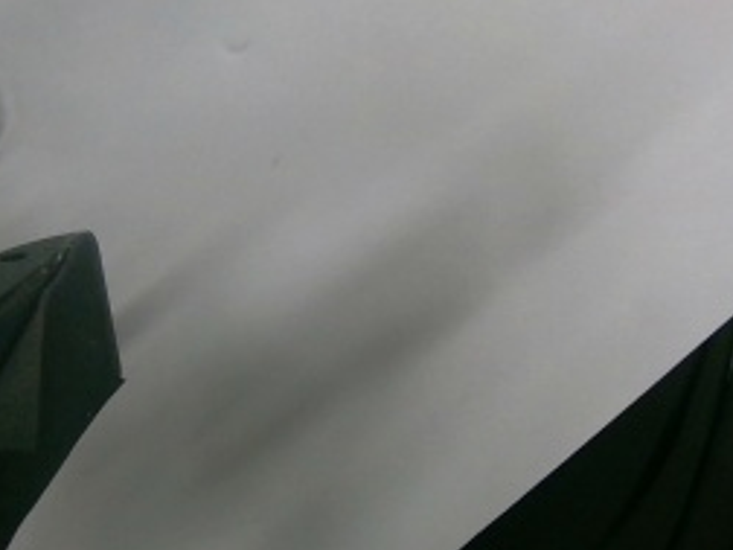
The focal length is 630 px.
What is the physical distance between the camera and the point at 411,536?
13.9cm

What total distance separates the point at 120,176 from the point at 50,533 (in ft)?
0.227

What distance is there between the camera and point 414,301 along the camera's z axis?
12.8cm

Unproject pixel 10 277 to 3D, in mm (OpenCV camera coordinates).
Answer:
(-40, 0, 72)

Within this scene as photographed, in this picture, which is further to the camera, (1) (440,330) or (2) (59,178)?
(1) (440,330)

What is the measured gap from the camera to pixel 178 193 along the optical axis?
4.47 inches

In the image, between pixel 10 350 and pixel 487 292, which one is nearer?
pixel 10 350

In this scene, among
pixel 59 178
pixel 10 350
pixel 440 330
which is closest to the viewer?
pixel 10 350

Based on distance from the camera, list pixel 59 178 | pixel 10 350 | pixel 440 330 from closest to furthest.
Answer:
pixel 10 350 < pixel 59 178 < pixel 440 330

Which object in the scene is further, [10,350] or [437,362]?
[437,362]

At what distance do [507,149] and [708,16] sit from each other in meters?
0.053

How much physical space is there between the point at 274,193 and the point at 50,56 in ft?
0.137

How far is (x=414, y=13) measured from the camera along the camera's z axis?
0.116 meters

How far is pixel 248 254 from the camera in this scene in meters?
0.118

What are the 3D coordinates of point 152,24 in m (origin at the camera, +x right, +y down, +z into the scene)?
(-0.035, -0.042, 0.107)

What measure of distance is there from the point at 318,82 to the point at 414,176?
25mm

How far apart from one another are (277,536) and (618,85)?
11.8 centimetres

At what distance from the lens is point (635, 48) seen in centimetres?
12.7

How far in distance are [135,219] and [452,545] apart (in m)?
0.098

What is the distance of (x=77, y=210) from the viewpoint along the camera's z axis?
0.363 feet

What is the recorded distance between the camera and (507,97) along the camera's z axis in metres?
0.124

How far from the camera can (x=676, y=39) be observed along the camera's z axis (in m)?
0.129

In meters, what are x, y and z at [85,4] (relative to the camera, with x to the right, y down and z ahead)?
(-0.045, -0.044, 0.104)
